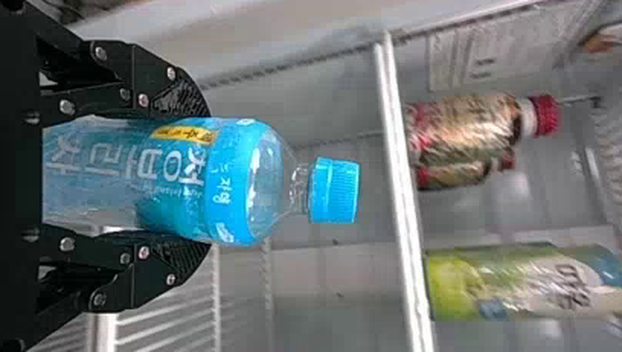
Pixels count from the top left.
[INFO] depth at the point at (330,250): 60.6 centimeters
[INFO] distance from camera to the point at (247,159): 14.5 centimeters
[INFO] range to the point at (578,70): 39.6 centimeters
[INFO] estimated 3D distance, the point at (578,70) to the point at (247,159): 45.4 centimeters
[INFO] closer to viewer the point at (262,204) vs the point at (534,337): The point at (262,204)
[INFO] depth to the point at (401,215): 24.6 centimeters
[INFO] the point at (596,157) distance from viewpoint: 48.7 centimeters
[INFO] the point at (262,204)–the point at (596,157) distance: 56.7 centimeters
